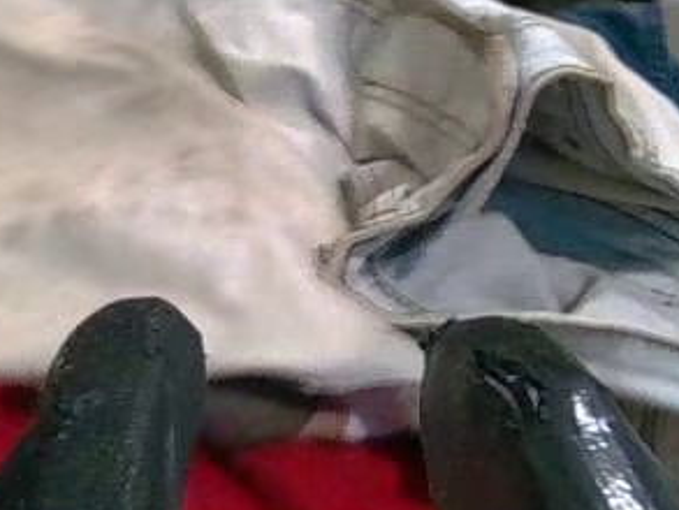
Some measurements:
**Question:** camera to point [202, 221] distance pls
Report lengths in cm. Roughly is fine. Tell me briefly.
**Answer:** Measured from the camera, point [202, 221] is 29 cm away.

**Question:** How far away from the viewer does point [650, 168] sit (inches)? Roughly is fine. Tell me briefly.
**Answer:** Point [650, 168] sits 13 in from the camera.

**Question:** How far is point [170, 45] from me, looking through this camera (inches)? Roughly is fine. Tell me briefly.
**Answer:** Point [170, 45] is at a depth of 15 in.

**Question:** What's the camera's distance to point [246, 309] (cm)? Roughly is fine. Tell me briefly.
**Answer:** The z-distance from the camera to point [246, 309] is 27 cm.

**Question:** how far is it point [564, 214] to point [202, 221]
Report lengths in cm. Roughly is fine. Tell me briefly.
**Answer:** A string stretched from point [564, 214] to point [202, 221] would measure 16 cm.

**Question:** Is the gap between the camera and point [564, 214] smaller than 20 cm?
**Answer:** No

